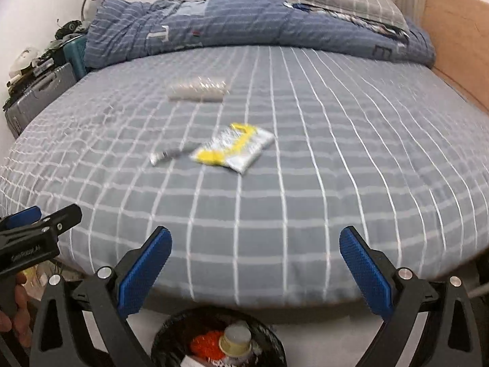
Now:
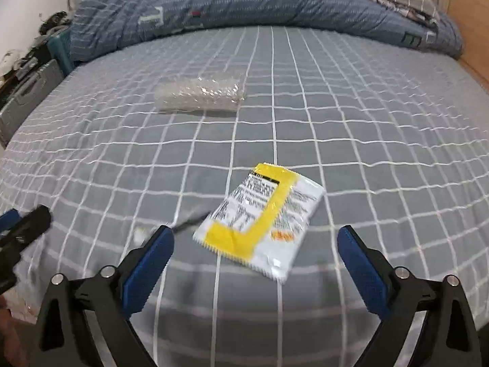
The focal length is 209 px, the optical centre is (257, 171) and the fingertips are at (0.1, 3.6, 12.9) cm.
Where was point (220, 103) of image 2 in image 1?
[212, 93]
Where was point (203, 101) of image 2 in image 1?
[201, 91]
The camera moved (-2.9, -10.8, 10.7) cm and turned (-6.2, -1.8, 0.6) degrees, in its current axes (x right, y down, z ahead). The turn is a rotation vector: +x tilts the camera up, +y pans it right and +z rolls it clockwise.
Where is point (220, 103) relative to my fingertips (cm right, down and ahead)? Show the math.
In image 1: (212, 93)
Lens distortion: too large to triangulate
Depth ≈ 28.0 cm
Right of the camera ≈ -5.2 cm
Down from the camera ≈ -9.6 cm
From the fingertips = (right, down, depth) - fingertips = (-5.2, -9.6, 28.0) - (0.1, 3.6, 12.9) = (-5.3, -13.2, 15.1) cm
Between the fingers? no
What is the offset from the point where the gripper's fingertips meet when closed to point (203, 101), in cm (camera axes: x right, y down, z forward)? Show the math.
In image 1: (201, 91)
Lens distortion: too large to triangulate
Depth ≈ 28.0 cm
Right of the camera ≈ -7.7 cm
Down from the camera ≈ -10.1 cm
From the fingertips = (right, down, depth) - fingertips = (-7.7, -10.1, 28.0) - (0.1, 3.6, 12.9) = (-7.8, -13.7, 15.1) cm
Between the fingers? no
